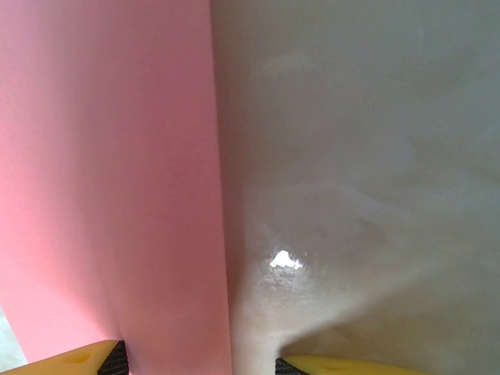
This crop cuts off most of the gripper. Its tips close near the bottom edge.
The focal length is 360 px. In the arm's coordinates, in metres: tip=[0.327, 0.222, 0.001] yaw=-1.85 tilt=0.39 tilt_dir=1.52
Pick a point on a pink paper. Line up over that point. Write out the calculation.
Pink paper: at (67, 113)
Going straight down, the gripper lands at: (212, 356)
Gap right in the picture ~ -0.030 m
Gap up in the picture ~ 0.060 m
Picture right, in the arm's axes = (cos(yaw), sin(yaw)) = (cos(-1.85), sin(-1.85)) = (-0.276, -0.961)
Picture up, in the arm's axes = (-sin(yaw), cos(yaw)) = (0.961, -0.276)
Move = gap right * picture right + gap up * picture up = -0.030 * (-0.276, -0.961) + 0.060 * (0.961, -0.276) = (0.066, 0.012) m
Goal = tip + move = (0.327, 0.222) + (0.066, 0.012) = (0.393, 0.234) m
Length of the move = sqrt(0.066**2 + 0.012**2) = 0.067 m
Lined up to begin with (within 0.02 m)? 0.067 >= 0.02, so no
